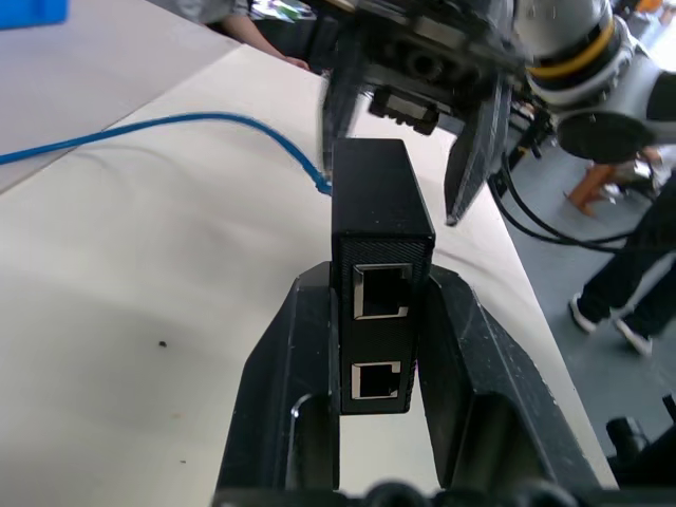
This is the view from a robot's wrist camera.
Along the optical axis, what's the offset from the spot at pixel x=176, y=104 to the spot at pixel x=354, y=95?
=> Approx. -233 millimeters
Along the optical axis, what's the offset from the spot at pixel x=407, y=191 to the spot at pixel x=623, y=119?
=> Approx. 180 millimeters
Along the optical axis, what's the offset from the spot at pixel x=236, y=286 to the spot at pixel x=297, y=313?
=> Approx. -170 millimeters
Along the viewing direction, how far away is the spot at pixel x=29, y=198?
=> Approx. 237 millimeters
